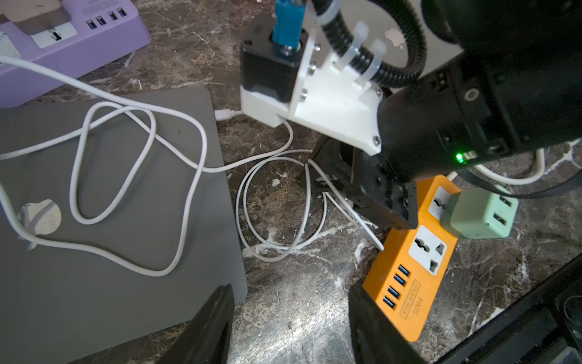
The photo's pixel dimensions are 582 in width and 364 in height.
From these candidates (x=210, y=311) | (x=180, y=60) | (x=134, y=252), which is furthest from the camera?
(x=180, y=60)

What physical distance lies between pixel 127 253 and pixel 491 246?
15.57 inches

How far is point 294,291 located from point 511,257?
0.28 meters

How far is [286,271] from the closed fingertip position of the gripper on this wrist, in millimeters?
114

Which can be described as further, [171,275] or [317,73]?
[171,275]

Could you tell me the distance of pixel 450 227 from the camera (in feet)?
0.66

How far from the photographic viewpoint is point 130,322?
16.1cm

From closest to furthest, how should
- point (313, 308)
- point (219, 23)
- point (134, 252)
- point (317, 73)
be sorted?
point (317, 73)
point (134, 252)
point (313, 308)
point (219, 23)

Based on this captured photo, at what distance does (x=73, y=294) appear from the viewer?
16.0 cm

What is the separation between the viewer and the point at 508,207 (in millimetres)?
175

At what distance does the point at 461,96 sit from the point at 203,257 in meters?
0.21

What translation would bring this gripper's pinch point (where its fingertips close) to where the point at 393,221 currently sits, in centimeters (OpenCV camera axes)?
(7.3, -2.4, 4.7)

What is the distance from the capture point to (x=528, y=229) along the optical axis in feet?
0.87

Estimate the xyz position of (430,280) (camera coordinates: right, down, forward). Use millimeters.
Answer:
(137, 88, 194)

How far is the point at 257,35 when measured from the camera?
102mm

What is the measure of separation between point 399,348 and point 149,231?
197 millimetres

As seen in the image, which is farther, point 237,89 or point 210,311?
point 237,89

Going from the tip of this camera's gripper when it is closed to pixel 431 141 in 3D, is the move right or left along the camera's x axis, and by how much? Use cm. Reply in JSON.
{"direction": "right", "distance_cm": 7.8}

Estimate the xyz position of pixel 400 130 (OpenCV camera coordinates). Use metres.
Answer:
(0.066, -0.028, 0.120)

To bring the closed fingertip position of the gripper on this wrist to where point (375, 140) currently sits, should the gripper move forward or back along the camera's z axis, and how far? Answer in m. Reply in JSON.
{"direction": "forward", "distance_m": 0.033}

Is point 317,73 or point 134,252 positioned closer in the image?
point 317,73

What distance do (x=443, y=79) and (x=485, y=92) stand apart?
2.0 centimetres

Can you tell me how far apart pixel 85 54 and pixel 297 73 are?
0.25m

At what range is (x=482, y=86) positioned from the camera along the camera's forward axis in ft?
0.30

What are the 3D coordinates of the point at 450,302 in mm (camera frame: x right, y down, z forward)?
(178, 124, 223)

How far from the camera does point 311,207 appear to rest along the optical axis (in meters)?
0.23

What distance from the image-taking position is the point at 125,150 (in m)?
0.20
